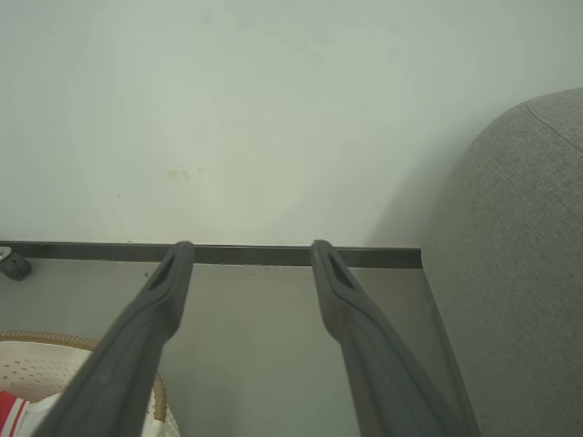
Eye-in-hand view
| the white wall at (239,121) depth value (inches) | 16.1 |
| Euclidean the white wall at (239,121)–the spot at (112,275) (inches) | 16.4 |
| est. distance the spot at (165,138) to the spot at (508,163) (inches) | 16.2 |
